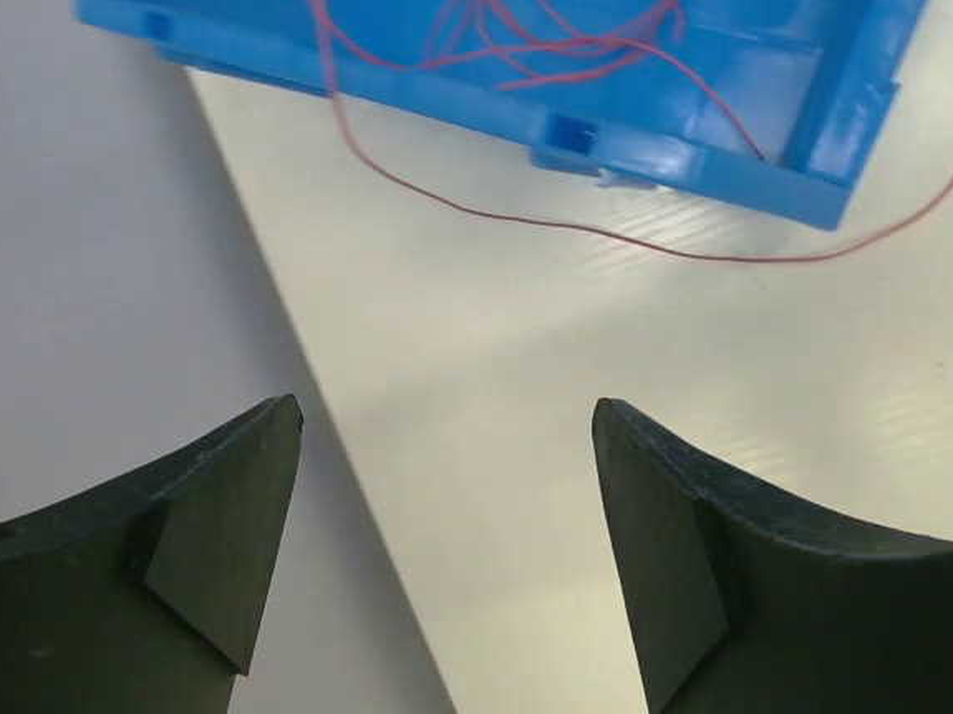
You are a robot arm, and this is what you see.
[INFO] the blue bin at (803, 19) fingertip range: 18.5 centimeters.
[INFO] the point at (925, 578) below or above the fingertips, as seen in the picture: Below.
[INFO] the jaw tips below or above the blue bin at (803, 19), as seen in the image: Below.
